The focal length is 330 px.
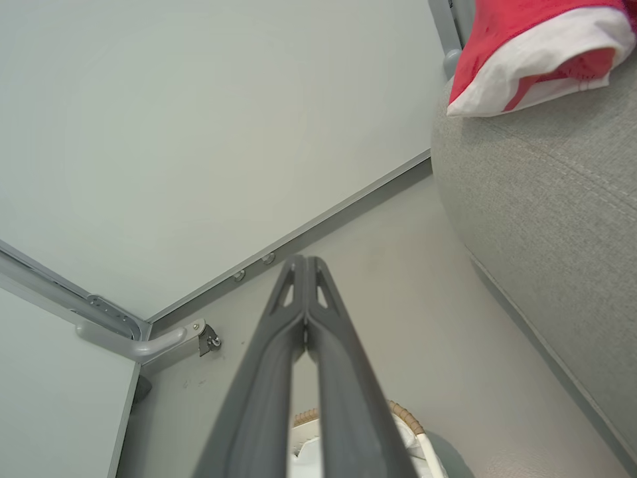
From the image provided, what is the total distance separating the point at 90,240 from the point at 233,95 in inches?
18.11

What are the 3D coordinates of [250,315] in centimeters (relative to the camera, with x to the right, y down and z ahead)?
(-16.8, 18.8, 79.0)

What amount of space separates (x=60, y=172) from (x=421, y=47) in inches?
27.97

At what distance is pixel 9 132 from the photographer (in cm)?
51.7

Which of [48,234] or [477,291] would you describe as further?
[48,234]

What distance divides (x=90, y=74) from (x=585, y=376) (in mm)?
746

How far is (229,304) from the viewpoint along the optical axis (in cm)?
85.9

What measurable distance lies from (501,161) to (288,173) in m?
0.463

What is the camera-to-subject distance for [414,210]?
72.5 cm

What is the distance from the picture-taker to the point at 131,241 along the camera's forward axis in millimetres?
709

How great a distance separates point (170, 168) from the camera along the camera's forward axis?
624 mm

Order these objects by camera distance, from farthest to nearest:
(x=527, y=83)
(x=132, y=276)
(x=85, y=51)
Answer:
(x=132, y=276) > (x=85, y=51) > (x=527, y=83)

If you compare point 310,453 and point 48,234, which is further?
point 48,234

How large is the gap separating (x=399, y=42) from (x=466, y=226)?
0.370 meters

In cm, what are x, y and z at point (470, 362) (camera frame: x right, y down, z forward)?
(22.0, 18.0, 48.5)

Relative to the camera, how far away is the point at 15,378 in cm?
52.2

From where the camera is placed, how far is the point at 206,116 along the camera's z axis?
57.7 cm

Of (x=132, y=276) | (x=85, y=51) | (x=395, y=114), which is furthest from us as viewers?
(x=132, y=276)

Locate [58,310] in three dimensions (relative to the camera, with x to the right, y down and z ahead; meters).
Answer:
(-0.564, 0.156, 0.652)

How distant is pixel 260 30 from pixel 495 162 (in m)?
0.433

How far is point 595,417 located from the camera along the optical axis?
0.381m

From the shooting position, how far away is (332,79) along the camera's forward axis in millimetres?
582

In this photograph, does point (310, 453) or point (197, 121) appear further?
point (197, 121)
